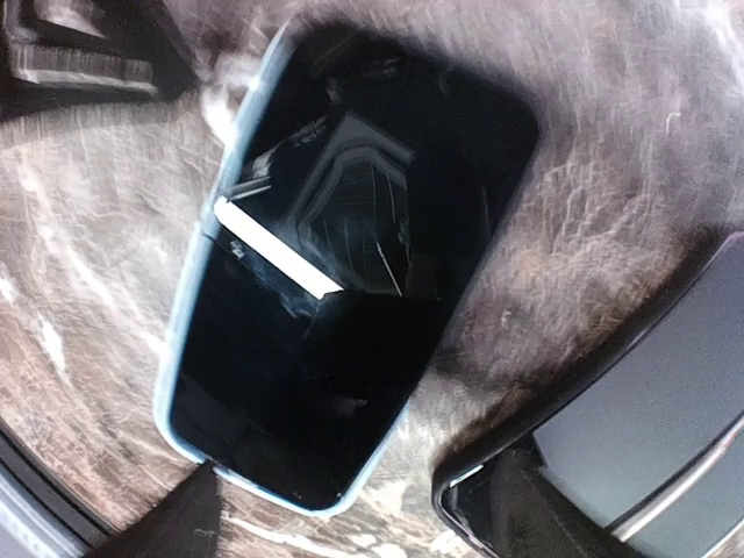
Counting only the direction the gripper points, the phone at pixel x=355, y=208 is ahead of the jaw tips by 2.1 inches.
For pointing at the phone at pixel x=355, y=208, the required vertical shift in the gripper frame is up.
